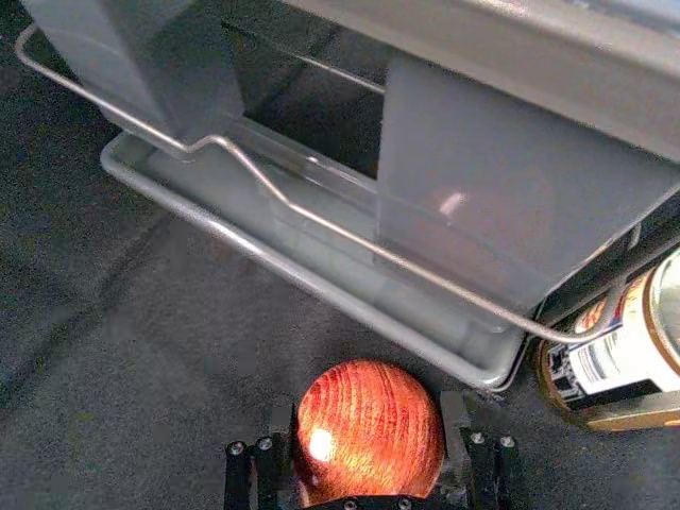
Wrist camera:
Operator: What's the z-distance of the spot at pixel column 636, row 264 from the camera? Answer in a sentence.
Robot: The camera is separated from the spot at pixel column 636, row 264 by 11.4 cm.
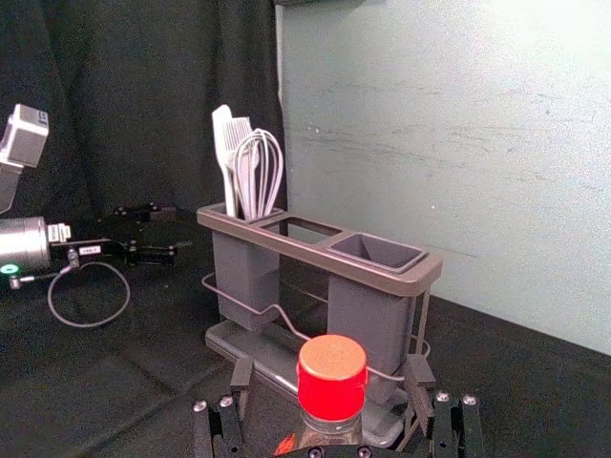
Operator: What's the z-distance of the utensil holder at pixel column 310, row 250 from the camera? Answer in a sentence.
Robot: The camera is separated from the utensil holder at pixel column 310, row 250 by 28.9 cm.
